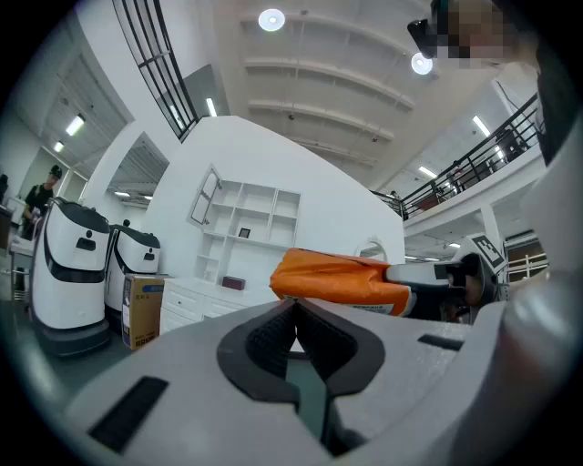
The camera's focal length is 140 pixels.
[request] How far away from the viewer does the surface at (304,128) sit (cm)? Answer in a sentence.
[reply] The camera sees the surface at (304,128) at a depth of 434.7 cm.
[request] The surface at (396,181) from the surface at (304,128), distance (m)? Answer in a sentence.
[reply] Measured in 3D, the distance from the surface at (396,181) to the surface at (304,128) is 4.201 m.
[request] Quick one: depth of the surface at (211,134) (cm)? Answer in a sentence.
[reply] The range from the camera to the surface at (211,134) is 201.4 cm.
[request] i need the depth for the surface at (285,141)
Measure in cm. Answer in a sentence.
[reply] The surface at (285,141) appears at a camera distance of 207.3 cm.
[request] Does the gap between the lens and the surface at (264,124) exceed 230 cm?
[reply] yes
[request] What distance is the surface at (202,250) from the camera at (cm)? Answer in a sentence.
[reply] The estimated depth of the surface at (202,250) from the camera is 134.7 cm.
